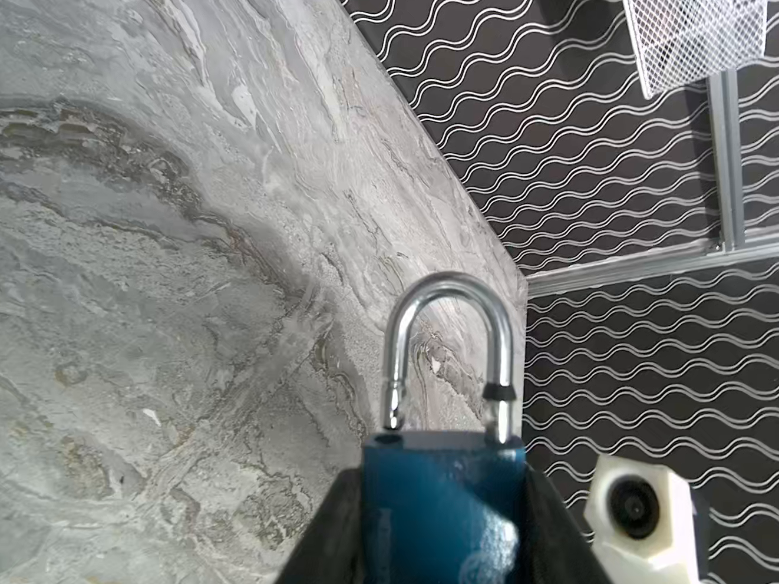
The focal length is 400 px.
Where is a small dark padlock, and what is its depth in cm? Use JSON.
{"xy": [441, 496], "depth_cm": 8.0}
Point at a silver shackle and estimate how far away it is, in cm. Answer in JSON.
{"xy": [441, 284], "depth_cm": 9.4}
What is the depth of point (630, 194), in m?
0.711
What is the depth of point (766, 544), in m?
0.513
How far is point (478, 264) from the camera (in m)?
0.699
